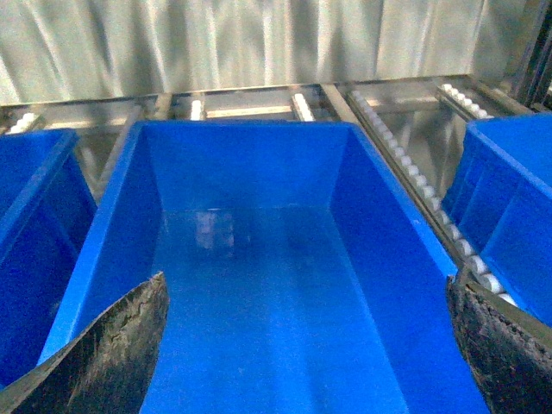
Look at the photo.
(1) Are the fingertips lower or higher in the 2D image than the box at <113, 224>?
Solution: Lower.
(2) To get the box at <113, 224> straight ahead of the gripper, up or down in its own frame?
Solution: Down.
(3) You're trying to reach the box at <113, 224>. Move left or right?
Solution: Left.
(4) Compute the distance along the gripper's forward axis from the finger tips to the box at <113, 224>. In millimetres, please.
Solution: 244 mm.
